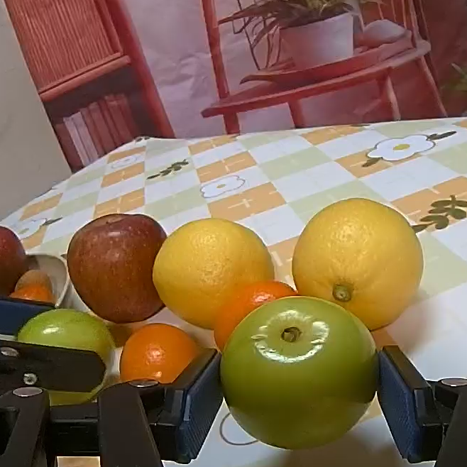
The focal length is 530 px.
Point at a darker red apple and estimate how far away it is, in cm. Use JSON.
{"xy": [113, 252], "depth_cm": 27.2}
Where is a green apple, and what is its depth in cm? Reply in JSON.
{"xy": [298, 360], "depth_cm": 12.6}
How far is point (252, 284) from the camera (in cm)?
23.8
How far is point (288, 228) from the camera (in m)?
0.351
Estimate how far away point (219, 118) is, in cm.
97.4
